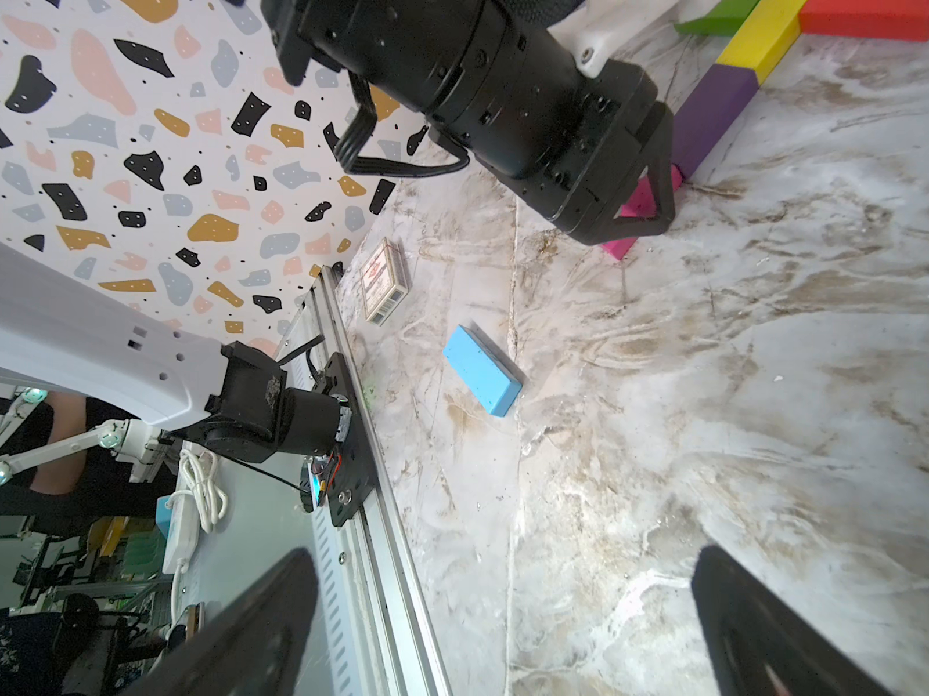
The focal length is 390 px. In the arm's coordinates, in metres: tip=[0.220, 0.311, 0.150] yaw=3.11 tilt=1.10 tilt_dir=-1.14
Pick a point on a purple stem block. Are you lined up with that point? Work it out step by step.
Purple stem block: pixel (726, 88)
Where the gripper would land, going straight down: (695, 563)
Gap right in the picture ≈ 0.072 m
Gap up in the picture ≈ 0.233 m
Picture right, in the arm's axes = (cos(yaw), sin(yaw)) = (cos(3.11), sin(3.11)) = (-1.000, 0.032)
Picture up, in the arm's axes = (-sin(yaw), cos(yaw)) = (-0.032, -1.000)
Move = gap right × picture right + gap up × picture up = 0.072 × (-1.000, 0.032) + 0.233 × (-0.032, -1.000) = (-0.079, -0.231) m
Target = tip + move = (0.220, 0.311) + (-0.079, -0.231) = (0.141, 0.080) m
Distance to move = √((-0.079)² + (-0.231)²) = 0.244 m
Lined up (within 0.02 m)? 0.244 ≥ 0.02, so no
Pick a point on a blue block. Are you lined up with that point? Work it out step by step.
Blue block: pixel (482, 370)
Where the gripper would land, going straight down: (695, 563)
Gap right in the picture ≈ -0.126 m
Gap up in the picture ≈ 0.120 m
Picture right, in the arm's axes = (cos(yaw), sin(yaw)) = (cos(3.11), sin(3.11)) = (-1.000, 0.032)
Picture up, in the arm's axes = (-sin(yaw), cos(yaw)) = (-0.032, -1.000)
Move = gap right × picture right + gap up × picture up = -0.126 × (-1.000, 0.032) + 0.120 × (-0.032, -1.000) = (0.122, -0.124) m
Target = tip + move = (0.220, 0.311) + (0.122, -0.124) = (0.342, 0.187) m
Distance to move = √(0.122² + (-0.124)²) = 0.174 m
Lined up (within 0.02 m)? 0.174 ≥ 0.02, so no
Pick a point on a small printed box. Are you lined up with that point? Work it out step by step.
Small printed box: pixel (385, 276)
Where the gripper would land, going straight down: (695, 563)
Gap right in the picture ≈ -0.279 m
Gap up in the picture ≈ 0.267 m
Picture right, in the arm's axes = (cos(yaw), sin(yaw)) = (cos(3.11), sin(3.11)) = (-1.000, 0.032)
Picture up, in the arm's axes = (-sin(yaw), cos(yaw)) = (-0.032, -1.000)
Move = gap right × picture right + gap up × picture up = -0.279 × (-1.000, 0.032) + 0.267 × (-0.032, -1.000) = (0.270, -0.276) m
Target = tip + move = (0.220, 0.311) + (0.270, -0.276) = (0.490, 0.035) m
Distance to move = √(0.270² + (-0.276)²) = 0.386 m
Lined up (within 0.02 m)? 0.386 ≥ 0.02, so no
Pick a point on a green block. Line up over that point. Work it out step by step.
Green block: pixel (718, 27)
Where the gripper would land, going straight down: (695, 563)
Gap right in the picture ≈ 0.080 m
Gap up in the picture ≈ 0.295 m
Picture right, in the arm's axes = (cos(yaw), sin(yaw)) = (cos(3.11), sin(3.11)) = (-1.000, 0.032)
Picture up, in the arm's axes = (-sin(yaw), cos(yaw)) = (-0.032, -1.000)
Move = gap right × picture right + gap up × picture up = 0.080 × (-1.000, 0.032) + 0.295 × (-0.032, -1.000) = (-0.089, -0.292) m
Target = tip + move = (0.220, 0.311) + (-0.089, -0.292) = (0.131, 0.019) m
Distance to move = √((-0.089)² + (-0.292)²) = 0.305 m
Lined up before the move (within 0.02 m)? 0.305 ≥ 0.02, so no
